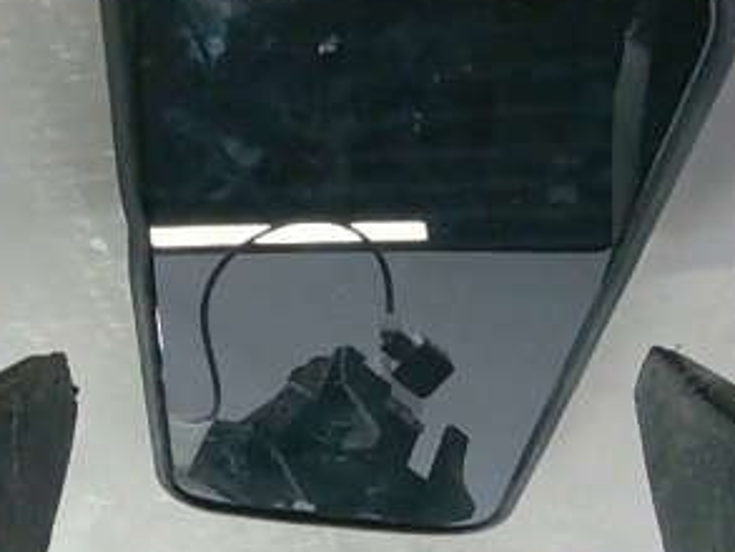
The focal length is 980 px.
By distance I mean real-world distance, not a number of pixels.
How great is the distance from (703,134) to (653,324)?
46 millimetres

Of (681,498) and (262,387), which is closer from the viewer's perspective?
(681,498)

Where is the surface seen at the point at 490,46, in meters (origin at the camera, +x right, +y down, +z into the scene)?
(0.015, -0.027, 0.117)

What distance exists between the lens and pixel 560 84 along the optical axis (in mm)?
120

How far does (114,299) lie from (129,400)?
34 mm

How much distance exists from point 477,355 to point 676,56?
6.5 centimetres

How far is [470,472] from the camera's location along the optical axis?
0.642 feet

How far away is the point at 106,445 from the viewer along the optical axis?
0.219m

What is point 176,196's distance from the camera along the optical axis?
13.9 centimetres

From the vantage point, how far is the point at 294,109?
0.410ft

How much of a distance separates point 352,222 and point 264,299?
24 millimetres

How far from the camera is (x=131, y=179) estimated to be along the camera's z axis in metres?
0.137

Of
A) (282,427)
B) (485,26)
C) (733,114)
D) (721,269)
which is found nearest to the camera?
(485,26)

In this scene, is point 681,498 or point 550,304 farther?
point 550,304

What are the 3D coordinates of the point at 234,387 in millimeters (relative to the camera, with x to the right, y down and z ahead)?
(-24, 20, 176)

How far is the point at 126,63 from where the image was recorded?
121 millimetres

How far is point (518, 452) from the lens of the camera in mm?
190

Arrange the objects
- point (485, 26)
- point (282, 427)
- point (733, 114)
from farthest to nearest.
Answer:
point (282, 427) → point (733, 114) → point (485, 26)

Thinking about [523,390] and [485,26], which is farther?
[523,390]

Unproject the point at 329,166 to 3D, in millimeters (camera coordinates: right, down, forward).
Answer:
(-5, -15, 133)

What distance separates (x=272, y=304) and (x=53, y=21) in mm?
55

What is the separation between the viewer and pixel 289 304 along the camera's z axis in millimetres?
157
